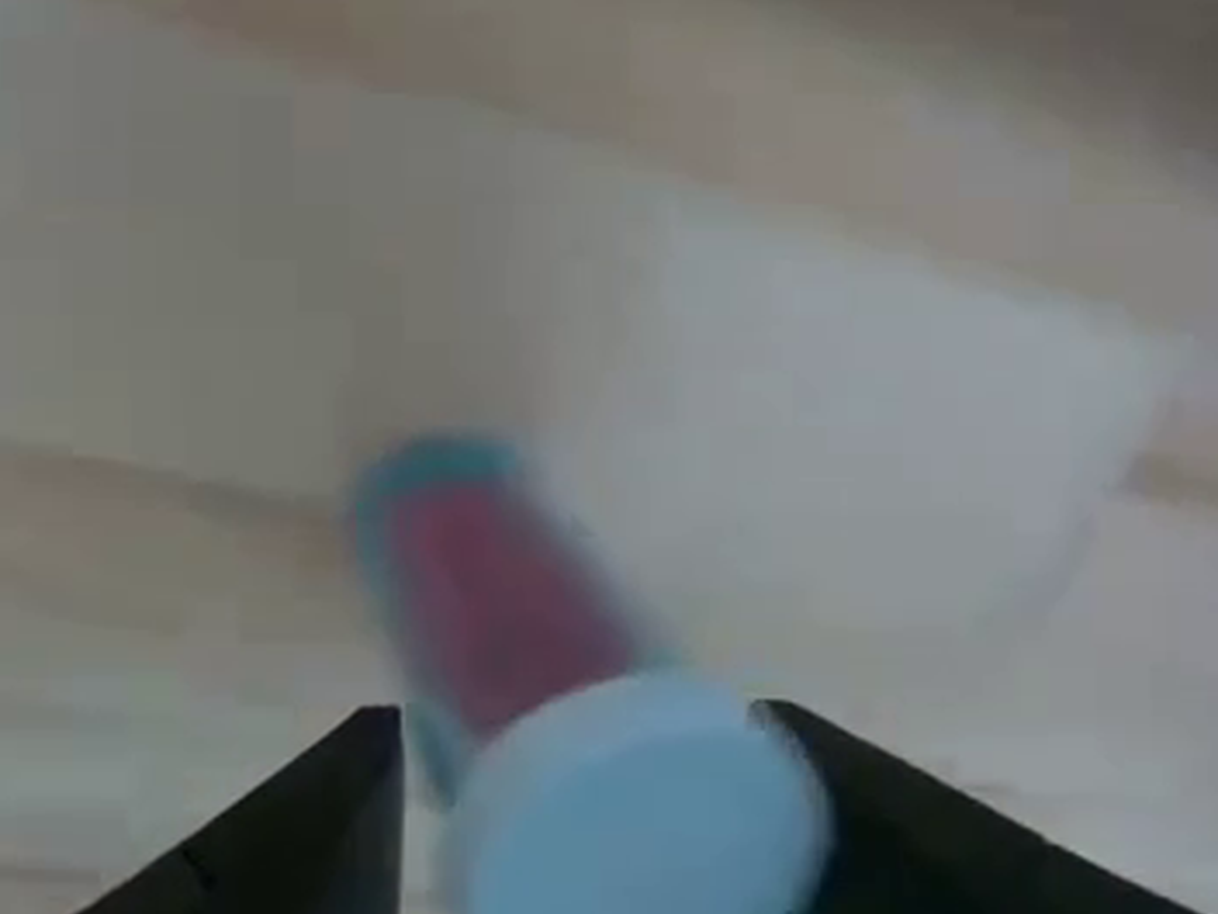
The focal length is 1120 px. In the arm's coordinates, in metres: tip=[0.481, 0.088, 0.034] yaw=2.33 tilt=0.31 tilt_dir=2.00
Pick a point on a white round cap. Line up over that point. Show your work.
White round cap: pixel (548, 787)
Where the gripper would land: (575, 757)
Error right in the image ≈ -0.013 m
Error up in the image ≈ 0.018 m (measured parallel to the ground, though from here the point appears below the landing spot)
Image right, in the arm's axes = (cos(yaw), sin(yaw)) = (cos(2.33), sin(2.33)) = (-0.688, 0.725)
Image up, in the arm's axes = (-sin(yaw), cos(yaw)) = (-0.725, -0.688)
Move = error right * image right + error up * image up = -0.013 * (-0.688, 0.725) + 0.018 * (-0.725, -0.688) = (-0.004, -0.022) m
Goal = tip + move = (0.481, 0.088) + (-0.004, -0.022) = (0.477, 0.066) m
Distance to move = sqrt((-0.004)^2 + (-0.022)^2) = 0.022 m
Lined up to begin with (within 0.02 m)? 0.022 >= 0.02, so no
